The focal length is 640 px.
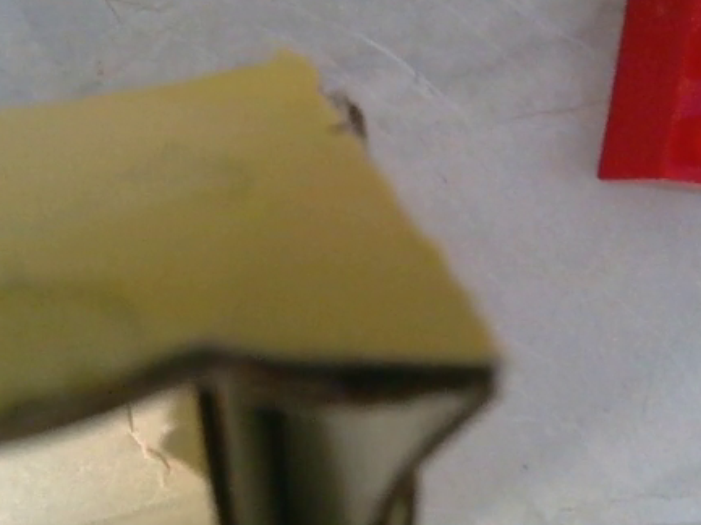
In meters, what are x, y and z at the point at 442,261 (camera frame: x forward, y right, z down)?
(0.131, 0.019, 0.000)

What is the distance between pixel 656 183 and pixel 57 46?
4.53 inches

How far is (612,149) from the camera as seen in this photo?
135 millimetres

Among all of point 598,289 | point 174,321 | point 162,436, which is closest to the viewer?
point 174,321

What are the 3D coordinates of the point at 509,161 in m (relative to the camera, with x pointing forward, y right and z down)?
(0.133, 0.032, -0.020)

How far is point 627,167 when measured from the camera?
13.1 centimetres

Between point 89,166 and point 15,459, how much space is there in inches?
2.25

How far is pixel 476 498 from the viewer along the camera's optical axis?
0.141 meters

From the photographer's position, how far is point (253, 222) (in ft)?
0.355

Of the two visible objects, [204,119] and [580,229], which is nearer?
[204,119]

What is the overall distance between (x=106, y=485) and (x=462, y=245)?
8.5cm

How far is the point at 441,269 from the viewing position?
13.1 cm

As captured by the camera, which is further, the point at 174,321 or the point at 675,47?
the point at 675,47

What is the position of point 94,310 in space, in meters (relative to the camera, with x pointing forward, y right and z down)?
(0.098, -0.040, 0.008)

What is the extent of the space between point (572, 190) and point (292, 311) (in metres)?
0.068

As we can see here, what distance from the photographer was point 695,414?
0.154 metres

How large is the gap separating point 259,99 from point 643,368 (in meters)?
0.104

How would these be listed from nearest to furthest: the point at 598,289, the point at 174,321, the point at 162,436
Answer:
1. the point at 174,321
2. the point at 162,436
3. the point at 598,289

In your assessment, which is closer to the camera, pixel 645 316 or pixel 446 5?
pixel 446 5

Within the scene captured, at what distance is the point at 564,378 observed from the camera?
14.3 cm

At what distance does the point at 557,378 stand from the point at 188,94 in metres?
0.097

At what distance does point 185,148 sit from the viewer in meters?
0.108

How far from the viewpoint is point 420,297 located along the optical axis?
0.126m
